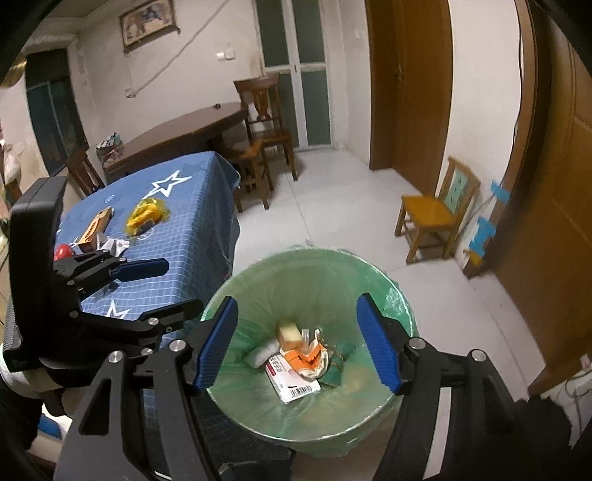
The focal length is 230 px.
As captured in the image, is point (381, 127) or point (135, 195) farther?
point (381, 127)

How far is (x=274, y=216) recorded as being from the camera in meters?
1.499

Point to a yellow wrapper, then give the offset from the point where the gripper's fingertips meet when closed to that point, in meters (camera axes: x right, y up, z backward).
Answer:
[146,217], offset (-0.287, 0.089, -0.227)

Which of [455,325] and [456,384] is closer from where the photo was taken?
[456,384]

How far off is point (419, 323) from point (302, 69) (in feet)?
7.356

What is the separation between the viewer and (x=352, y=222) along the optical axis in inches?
53.89

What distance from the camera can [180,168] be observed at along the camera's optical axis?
1.855 ft

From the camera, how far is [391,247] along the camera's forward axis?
3.839 ft

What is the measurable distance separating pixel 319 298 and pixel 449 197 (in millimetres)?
1008

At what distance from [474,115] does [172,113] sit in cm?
233.9

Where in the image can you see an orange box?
[98, 224]

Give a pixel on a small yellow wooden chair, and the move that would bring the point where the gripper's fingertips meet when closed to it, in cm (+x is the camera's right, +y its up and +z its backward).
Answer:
(429, 218), offset (60.3, 15.6, -79.7)

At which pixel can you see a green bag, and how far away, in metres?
(314,281), 0.309 metres

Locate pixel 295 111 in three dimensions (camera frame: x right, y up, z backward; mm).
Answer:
(-34, 1332, -2009)

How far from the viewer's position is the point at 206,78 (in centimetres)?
153.3

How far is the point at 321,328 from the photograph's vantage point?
0.335 m

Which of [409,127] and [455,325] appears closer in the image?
[455,325]

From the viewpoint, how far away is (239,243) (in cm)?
133.5

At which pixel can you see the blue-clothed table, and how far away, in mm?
(192,222), 363 mm

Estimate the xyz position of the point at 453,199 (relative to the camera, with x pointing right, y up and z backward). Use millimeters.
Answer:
(752, 221, -904)

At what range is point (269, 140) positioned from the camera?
5.241ft

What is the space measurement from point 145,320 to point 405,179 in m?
1.952

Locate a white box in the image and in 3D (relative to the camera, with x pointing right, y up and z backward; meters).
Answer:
(296, 381), at (-0.003, -0.182, -0.264)
